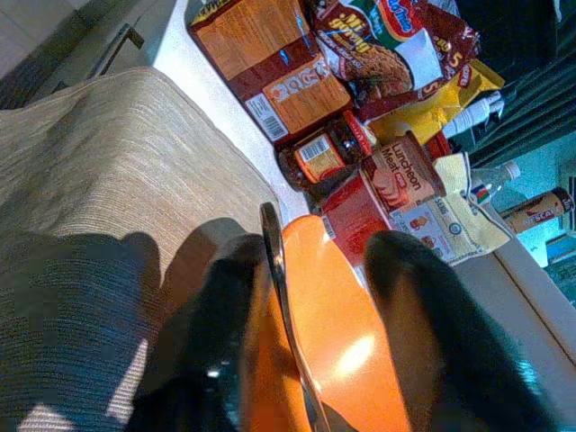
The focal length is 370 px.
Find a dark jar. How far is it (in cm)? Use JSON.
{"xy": [343, 143], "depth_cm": 42.9}
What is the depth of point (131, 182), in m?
0.18
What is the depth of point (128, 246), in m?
0.15
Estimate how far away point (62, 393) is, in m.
0.10
